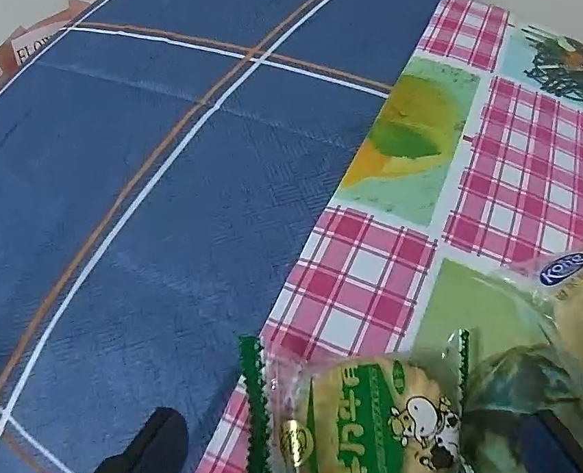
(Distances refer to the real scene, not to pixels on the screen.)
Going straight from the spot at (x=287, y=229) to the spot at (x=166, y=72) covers 141 mm.
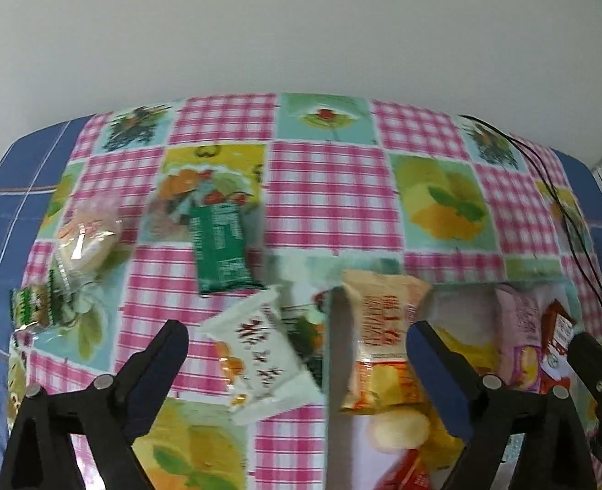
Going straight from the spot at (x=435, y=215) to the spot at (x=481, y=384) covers 218 mm.
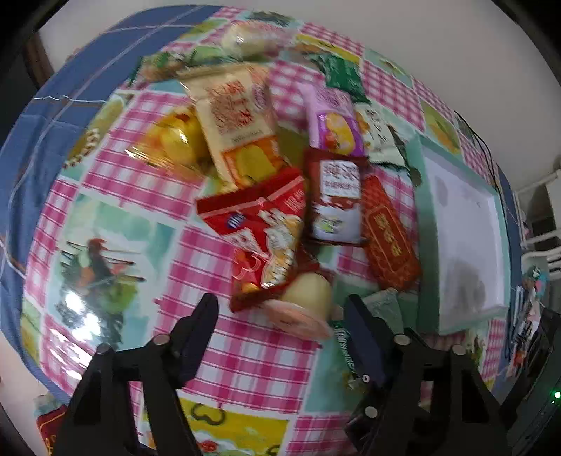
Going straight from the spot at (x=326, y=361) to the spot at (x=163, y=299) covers 132 mm.
